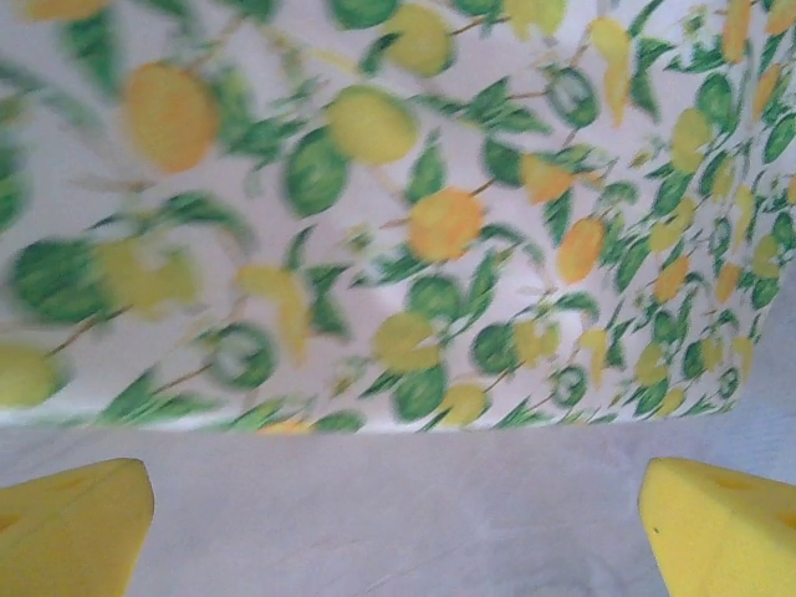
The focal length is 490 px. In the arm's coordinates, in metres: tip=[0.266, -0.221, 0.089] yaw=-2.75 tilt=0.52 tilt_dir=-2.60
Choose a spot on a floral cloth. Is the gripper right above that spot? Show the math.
Floral cloth: at (319, 214)
Spot straight below the gripper: (288, 352)
Offset right in the image ≈ 0.014 m
Offset up in the image ≈ 0.039 m
Image right, in the arm's axes = (cos(yaw), sin(yaw)) = (cos(-2.75), sin(-2.75)) = (-0.924, -0.382)
Image up, in the arm's axes = (-sin(yaw), cos(yaw)) = (0.382, -0.924)
Move = offset right × image right + offset up × image up = 0.014 × (-0.924, -0.382) + 0.039 × (0.382, -0.924) = (0.002, -0.041) m
Target = tip + move = (0.266, -0.221) + (0.002, -0.041) = (0.268, -0.262) m
Distance to move = √(0.002² + (-0.041)²) = 0.041 m
Lined up (within 0.02 m)? 0.041 ≥ 0.02, so no
